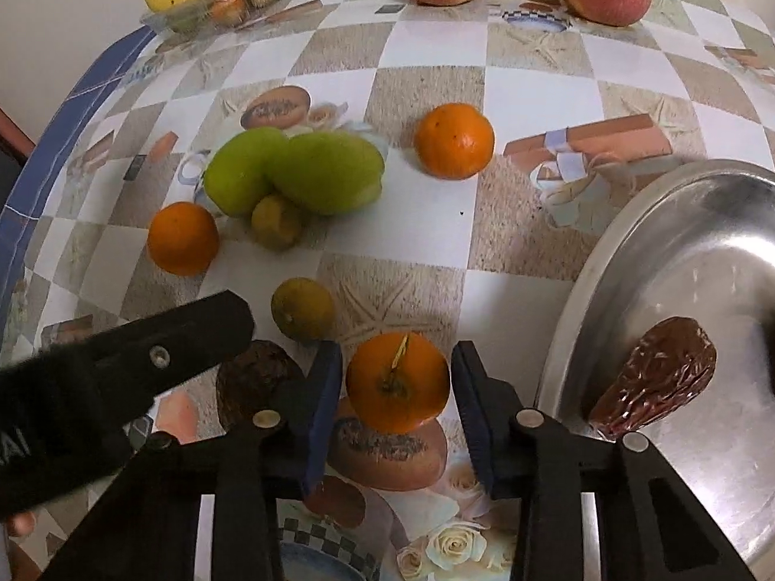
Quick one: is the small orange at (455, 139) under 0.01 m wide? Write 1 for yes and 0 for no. 0
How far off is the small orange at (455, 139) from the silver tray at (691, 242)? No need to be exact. Measured in 3D, the distance from the silver tray at (691, 242) to the small orange at (455, 139) is 0.12 m.
